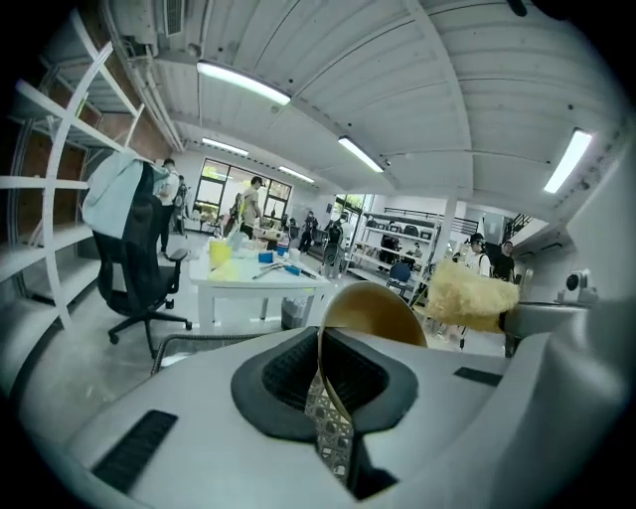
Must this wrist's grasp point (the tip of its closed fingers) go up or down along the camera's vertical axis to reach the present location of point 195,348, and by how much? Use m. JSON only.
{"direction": "down", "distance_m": 0.197}

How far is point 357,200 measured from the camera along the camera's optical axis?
513.2cm

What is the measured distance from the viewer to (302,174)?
170.65 inches

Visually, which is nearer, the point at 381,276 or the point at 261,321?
the point at 261,321

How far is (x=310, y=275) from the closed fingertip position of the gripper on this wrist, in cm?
64.9

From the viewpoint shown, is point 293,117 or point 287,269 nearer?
point 287,269

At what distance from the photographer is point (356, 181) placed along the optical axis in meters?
4.348

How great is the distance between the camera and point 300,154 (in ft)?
11.601

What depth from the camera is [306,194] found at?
526.2cm

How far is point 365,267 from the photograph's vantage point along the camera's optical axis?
437.7 cm

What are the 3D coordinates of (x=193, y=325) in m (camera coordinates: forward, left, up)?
(1.039, 1.131, -0.650)

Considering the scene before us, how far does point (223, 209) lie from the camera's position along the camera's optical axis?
4437mm

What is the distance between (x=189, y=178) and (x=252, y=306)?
15.997ft

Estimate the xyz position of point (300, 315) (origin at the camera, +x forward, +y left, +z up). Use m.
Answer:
(1.189, 0.152, -0.517)

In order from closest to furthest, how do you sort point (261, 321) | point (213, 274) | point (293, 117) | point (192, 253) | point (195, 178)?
point (213, 274)
point (261, 321)
point (293, 117)
point (192, 253)
point (195, 178)

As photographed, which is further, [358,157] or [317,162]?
[317,162]

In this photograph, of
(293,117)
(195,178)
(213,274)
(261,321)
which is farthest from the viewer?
(195,178)

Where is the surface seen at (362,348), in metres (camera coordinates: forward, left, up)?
(0.072, -0.024, -0.052)

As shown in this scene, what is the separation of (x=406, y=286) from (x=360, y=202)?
3595 mm

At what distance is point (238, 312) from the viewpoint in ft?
4.567

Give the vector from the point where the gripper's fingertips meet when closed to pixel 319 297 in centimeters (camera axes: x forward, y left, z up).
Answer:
(64.0, 0.5, -17.3)

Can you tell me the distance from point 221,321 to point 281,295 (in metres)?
1.031

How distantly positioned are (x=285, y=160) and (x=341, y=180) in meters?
1.880

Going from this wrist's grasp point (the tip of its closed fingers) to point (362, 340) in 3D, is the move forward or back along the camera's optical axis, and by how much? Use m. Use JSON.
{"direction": "back", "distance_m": 0.030}

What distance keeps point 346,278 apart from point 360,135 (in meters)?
3.138

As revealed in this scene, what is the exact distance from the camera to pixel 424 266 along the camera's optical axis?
2691 mm

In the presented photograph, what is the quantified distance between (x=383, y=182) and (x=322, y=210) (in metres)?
2.530
